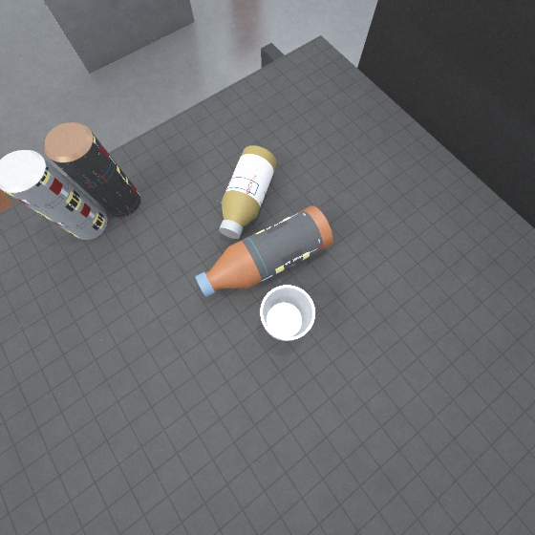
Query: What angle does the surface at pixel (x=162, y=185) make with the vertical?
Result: 90°
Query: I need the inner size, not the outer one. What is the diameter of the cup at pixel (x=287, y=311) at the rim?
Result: 5.5 cm
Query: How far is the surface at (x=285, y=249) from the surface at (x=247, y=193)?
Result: 9.5 cm
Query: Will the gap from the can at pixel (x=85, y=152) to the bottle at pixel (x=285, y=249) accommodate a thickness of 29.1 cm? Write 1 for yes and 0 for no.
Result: 0
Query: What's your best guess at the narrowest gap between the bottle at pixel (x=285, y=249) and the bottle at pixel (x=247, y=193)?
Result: 1.0 cm
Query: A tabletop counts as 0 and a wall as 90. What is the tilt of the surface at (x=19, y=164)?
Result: 0°
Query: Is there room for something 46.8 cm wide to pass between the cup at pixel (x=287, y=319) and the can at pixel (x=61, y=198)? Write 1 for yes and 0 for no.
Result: 0
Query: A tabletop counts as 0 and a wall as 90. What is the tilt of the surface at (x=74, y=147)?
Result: 1°
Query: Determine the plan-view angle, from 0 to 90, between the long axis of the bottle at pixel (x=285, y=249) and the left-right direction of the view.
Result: 28°
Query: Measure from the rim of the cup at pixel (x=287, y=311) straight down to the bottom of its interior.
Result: 7.1 cm
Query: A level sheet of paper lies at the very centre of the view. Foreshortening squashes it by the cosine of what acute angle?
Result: 17°
